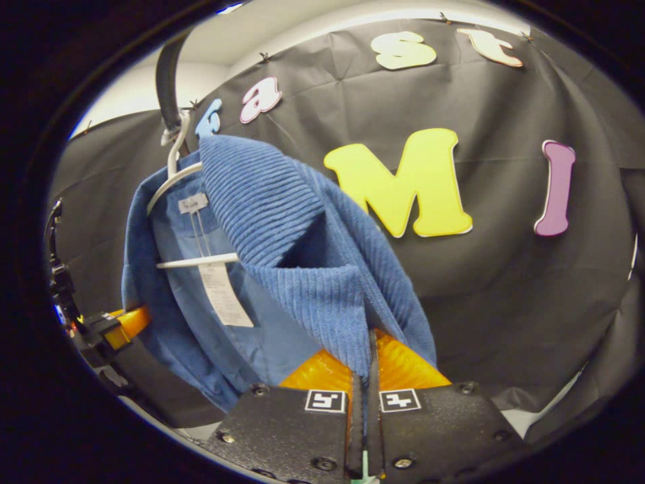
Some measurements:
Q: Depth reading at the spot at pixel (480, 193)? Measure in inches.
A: Seen from the camera, the spot at pixel (480, 193) lies at a depth of 15.4 in.
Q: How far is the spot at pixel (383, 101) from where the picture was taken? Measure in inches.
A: The distance from the camera to the spot at pixel (383, 101) is 18.1 in.
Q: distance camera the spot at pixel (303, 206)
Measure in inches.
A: As far as I can tell, the spot at pixel (303, 206) is 4.6 in from the camera.
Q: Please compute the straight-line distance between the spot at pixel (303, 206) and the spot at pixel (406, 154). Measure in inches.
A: distance from the spot at pixel (303, 206) to the spot at pixel (406, 154) is roughly 18.0 in
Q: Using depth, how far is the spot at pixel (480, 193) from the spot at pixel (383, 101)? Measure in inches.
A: Measured point to point, the spot at pixel (480, 193) and the spot at pixel (383, 101) are 15.2 in apart.
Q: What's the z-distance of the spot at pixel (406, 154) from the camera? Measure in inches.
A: The spot at pixel (406, 154) is at a depth of 18.0 in.
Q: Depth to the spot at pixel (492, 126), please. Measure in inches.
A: The camera is separated from the spot at pixel (492, 126) by 12.9 in.
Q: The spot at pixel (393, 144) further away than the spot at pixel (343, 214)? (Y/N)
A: Y
